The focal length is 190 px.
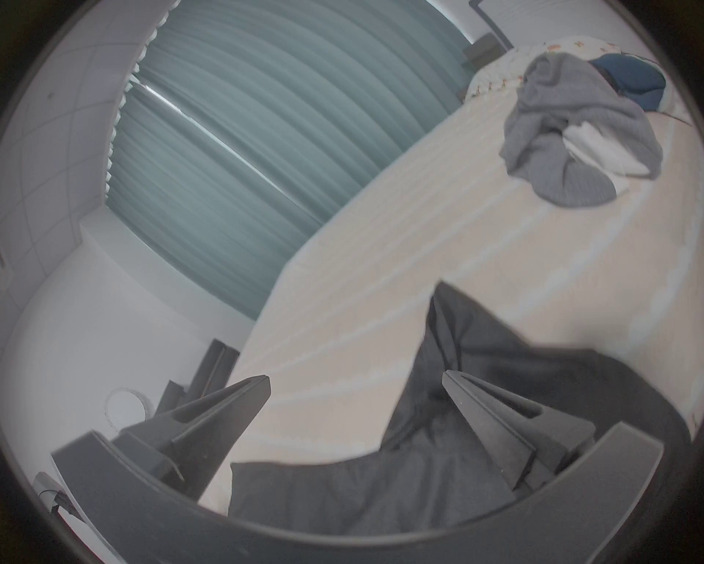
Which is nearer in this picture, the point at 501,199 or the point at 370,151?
the point at 501,199

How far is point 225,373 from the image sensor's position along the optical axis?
1.685 meters

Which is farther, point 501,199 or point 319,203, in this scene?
point 319,203

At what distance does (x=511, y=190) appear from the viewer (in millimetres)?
196

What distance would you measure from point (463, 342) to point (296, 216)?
148.4cm

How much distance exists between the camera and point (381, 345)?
0.227 m

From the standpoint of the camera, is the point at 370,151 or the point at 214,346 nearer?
the point at 370,151

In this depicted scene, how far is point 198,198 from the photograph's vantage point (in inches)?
50.17

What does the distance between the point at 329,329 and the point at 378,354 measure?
145 millimetres

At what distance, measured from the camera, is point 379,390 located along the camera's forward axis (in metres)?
0.187

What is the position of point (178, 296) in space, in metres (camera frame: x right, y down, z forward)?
(-1.978, 0.161, 1.704)

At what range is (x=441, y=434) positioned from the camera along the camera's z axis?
0.110 meters

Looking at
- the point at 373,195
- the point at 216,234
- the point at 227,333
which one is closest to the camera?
the point at 373,195

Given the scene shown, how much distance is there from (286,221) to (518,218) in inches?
59.34

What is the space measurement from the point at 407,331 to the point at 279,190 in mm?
1418

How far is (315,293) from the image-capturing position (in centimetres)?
51.4

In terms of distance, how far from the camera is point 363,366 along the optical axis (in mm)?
226

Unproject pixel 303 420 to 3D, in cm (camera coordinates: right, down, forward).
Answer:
(-7.1, 20.5, 23.8)

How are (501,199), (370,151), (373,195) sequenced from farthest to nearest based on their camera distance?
(370,151), (373,195), (501,199)

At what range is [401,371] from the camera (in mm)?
183

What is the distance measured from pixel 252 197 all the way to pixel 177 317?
5.181ft

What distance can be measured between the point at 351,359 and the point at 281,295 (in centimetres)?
68.9

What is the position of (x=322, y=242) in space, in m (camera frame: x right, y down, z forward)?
(-0.133, -0.180, 0.856)
